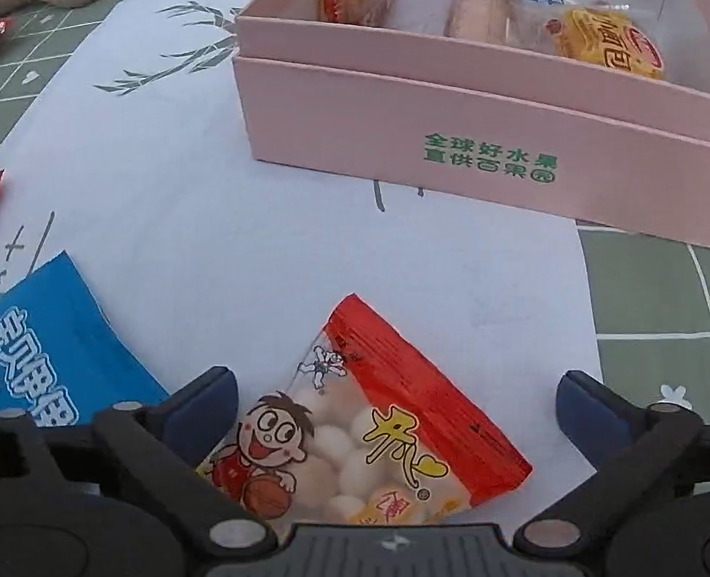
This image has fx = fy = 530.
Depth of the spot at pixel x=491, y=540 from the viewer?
Maybe 56 mm.
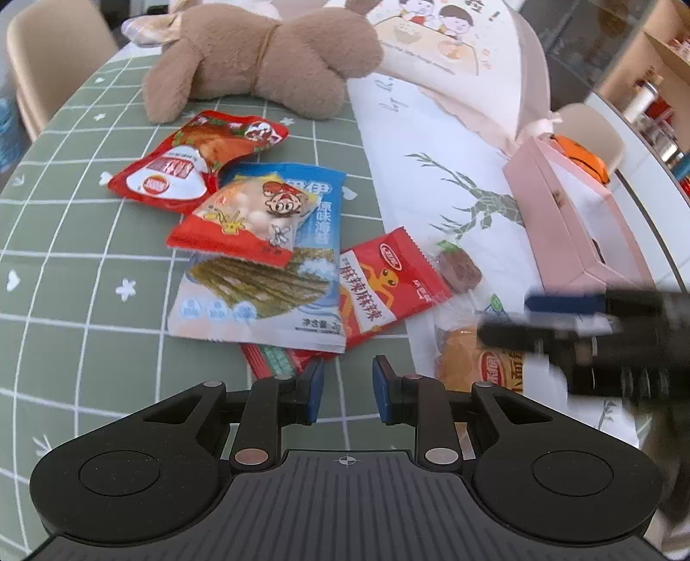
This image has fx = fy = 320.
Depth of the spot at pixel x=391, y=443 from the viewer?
Maybe 167 mm.
